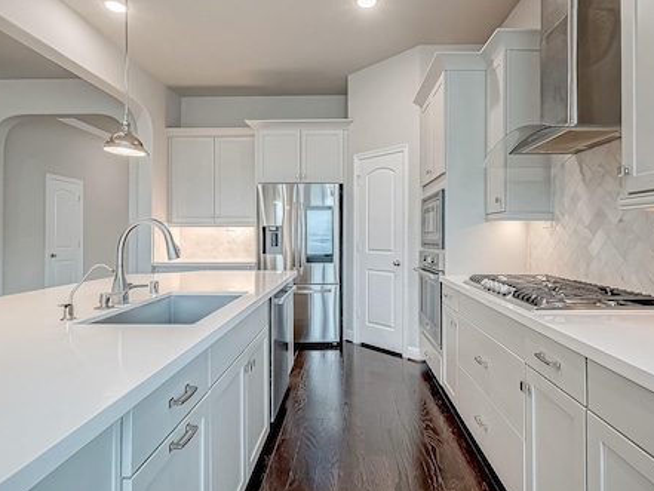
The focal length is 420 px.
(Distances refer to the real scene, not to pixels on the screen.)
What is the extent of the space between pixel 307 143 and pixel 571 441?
13.0 feet

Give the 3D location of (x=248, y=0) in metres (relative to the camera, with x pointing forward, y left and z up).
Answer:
(3.17, 0.59, 1.87)

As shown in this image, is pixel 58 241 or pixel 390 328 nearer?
pixel 390 328

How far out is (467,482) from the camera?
2013mm

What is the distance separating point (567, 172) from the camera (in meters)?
2.42

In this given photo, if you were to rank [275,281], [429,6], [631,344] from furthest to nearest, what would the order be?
[429,6] → [275,281] → [631,344]

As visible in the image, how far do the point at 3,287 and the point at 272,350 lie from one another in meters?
4.21

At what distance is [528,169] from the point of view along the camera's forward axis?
2.61 metres

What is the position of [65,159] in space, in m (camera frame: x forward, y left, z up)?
(6.14, 3.74, 1.25)

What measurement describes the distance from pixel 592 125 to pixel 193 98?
4.91 m

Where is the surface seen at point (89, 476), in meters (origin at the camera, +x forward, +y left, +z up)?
(0.79, 0.43, -0.42)

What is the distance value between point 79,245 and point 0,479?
6777mm

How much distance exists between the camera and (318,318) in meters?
4.52

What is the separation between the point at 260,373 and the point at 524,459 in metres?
1.23

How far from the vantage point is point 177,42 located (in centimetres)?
386

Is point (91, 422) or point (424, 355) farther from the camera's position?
point (424, 355)

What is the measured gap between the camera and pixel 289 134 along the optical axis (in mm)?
4701

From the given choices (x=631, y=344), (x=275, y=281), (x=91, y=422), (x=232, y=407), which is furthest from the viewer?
(x=275, y=281)

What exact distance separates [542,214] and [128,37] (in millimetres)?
3744

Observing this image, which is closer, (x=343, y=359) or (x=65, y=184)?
(x=343, y=359)

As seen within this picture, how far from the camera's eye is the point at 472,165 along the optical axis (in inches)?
116

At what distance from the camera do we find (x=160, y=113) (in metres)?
4.92

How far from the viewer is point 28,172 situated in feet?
18.0
